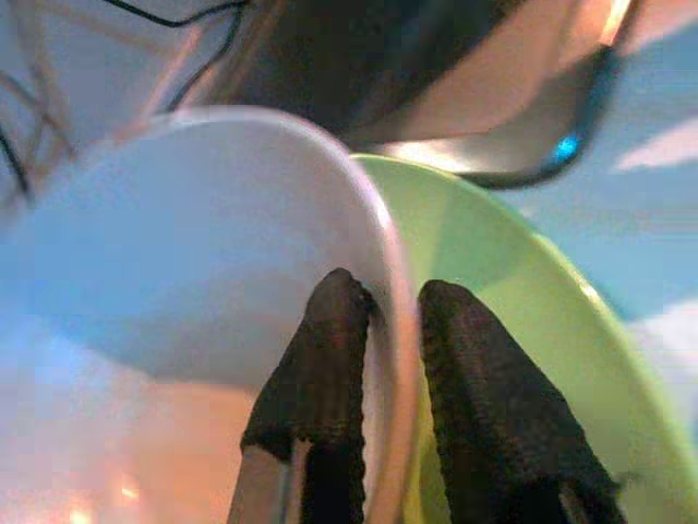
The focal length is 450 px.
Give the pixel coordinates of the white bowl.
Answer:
[164, 239]

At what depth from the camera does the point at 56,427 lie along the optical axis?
0.511 feet

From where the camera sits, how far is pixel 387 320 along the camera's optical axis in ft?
0.272

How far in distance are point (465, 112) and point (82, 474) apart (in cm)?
19.4

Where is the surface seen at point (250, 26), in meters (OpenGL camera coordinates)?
(-0.117, 0.265, -0.494)

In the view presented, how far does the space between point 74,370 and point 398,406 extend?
0.470 feet

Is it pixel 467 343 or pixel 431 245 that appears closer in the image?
pixel 467 343

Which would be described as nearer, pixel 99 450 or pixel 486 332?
pixel 486 332

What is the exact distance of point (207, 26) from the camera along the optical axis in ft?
1.636

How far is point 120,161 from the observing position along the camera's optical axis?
0.138 m

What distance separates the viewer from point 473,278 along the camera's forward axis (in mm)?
133

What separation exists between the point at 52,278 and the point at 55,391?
0.041m

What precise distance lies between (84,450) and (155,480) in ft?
0.094

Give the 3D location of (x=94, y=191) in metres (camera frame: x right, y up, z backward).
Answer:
(-0.086, 0.023, -0.145)

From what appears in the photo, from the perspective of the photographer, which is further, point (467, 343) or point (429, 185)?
point (429, 185)

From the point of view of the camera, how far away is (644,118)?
0.136 m

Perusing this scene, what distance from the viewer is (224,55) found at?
19.99 inches

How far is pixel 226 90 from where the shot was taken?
46.2 centimetres
